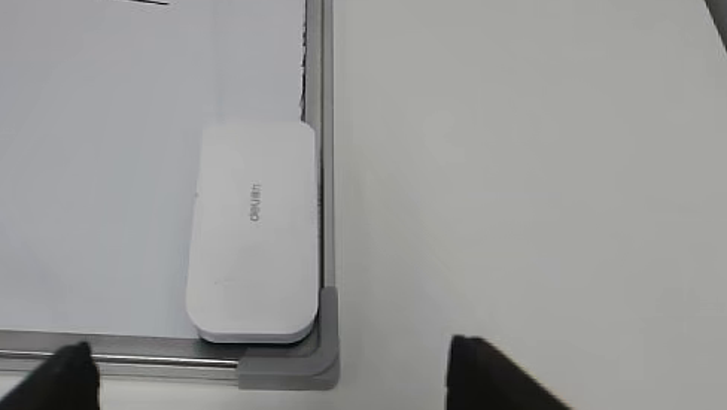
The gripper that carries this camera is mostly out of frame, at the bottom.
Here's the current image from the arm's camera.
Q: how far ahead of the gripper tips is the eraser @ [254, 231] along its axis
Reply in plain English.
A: Looking down the gripper's axis, the fingertips are behind the eraser @ [254, 231] by 21.6 centimeters.
